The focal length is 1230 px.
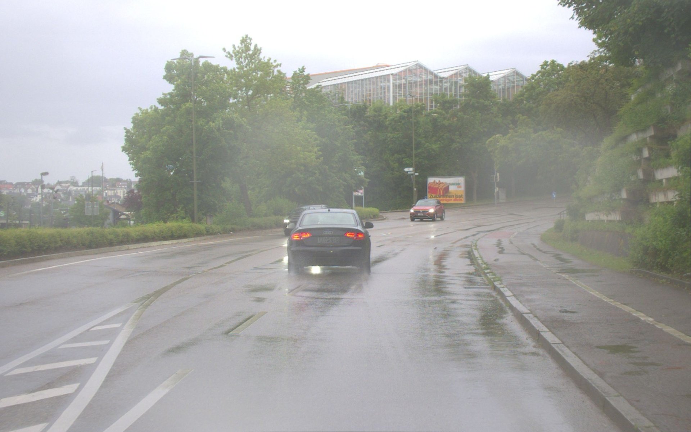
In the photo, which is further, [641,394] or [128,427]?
[641,394]

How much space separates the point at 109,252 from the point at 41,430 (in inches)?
932

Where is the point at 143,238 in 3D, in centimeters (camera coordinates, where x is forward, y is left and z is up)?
(4104, 665, -89)

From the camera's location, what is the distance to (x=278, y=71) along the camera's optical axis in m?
62.9

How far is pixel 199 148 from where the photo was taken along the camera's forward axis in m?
57.3

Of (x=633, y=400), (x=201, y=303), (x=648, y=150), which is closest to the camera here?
(x=633, y=400)

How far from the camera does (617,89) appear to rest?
49428 mm

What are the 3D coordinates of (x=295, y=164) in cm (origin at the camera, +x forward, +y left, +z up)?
(7516, 290, 287)

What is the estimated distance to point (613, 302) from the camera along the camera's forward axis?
16.4m

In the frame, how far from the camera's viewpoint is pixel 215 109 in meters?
59.0

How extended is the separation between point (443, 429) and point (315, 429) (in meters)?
0.83

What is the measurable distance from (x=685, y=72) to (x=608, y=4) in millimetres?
3270

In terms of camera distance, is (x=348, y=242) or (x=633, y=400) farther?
(x=348, y=242)

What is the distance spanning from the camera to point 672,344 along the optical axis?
1168 centimetres

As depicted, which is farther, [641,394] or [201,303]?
[201,303]

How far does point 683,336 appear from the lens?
12367mm

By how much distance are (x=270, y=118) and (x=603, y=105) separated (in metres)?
21.4

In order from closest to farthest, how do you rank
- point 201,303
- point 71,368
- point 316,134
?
point 71,368
point 201,303
point 316,134

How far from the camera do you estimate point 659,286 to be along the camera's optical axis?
19.0 m

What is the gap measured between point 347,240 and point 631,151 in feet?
47.1

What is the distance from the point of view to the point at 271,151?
210 ft

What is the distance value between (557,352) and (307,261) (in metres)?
13.3

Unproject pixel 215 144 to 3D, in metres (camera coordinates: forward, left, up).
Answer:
(57.52, 5.98, 3.11)
